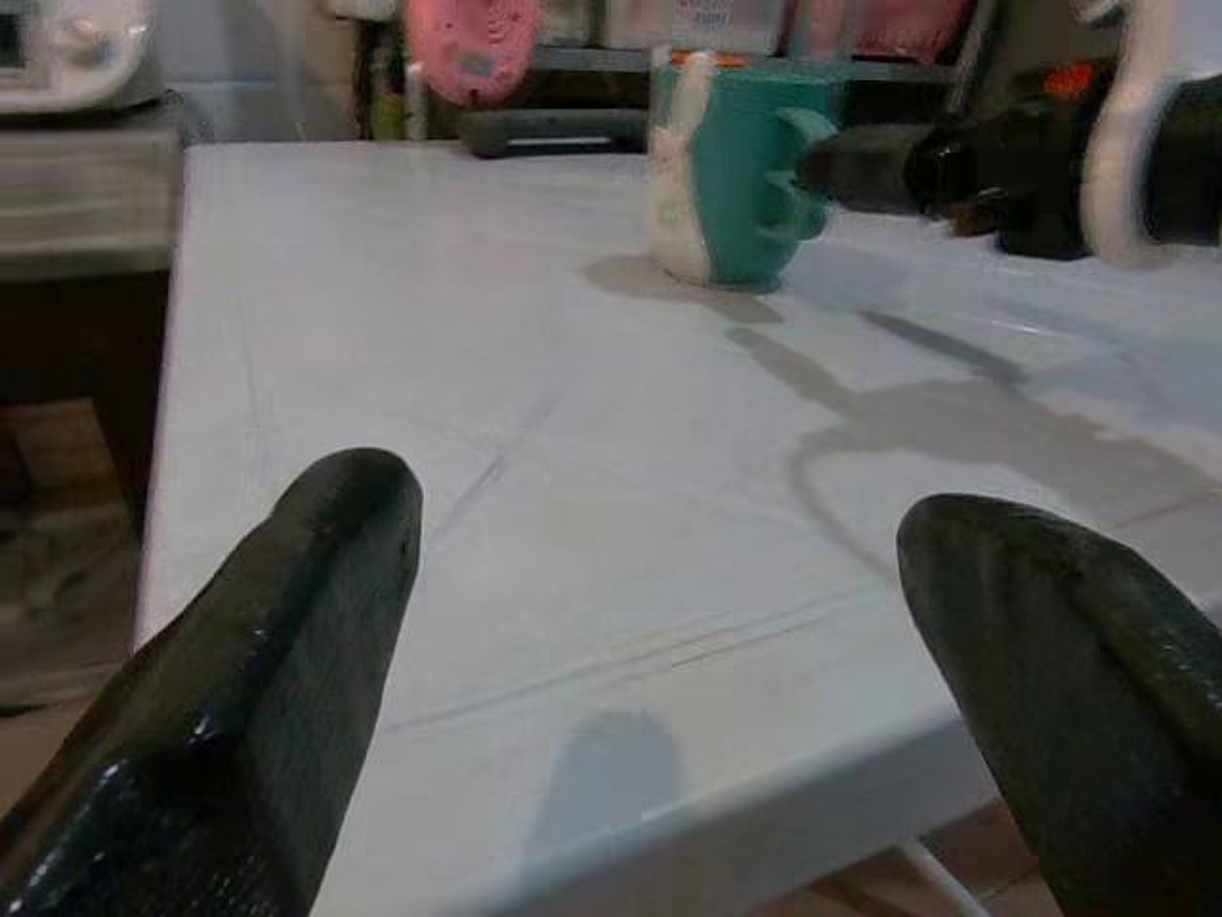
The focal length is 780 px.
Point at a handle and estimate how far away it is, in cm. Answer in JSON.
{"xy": [804, 220], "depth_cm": 33.7}
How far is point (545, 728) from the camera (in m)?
0.145
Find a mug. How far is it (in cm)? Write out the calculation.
Position in the image: (732, 218)
Edge pixels: (726, 284), (749, 67)
Size in pixels = sqrt((749 - 726)^2 + (284 - 67)^2) = 218 px
Physical size ≈ 9.4 cm
Depth = focal length * physical size / size in pixels = 780 * 9.4 / 218 = 33.6 cm
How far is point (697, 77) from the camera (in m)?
0.329
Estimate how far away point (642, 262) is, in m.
0.415
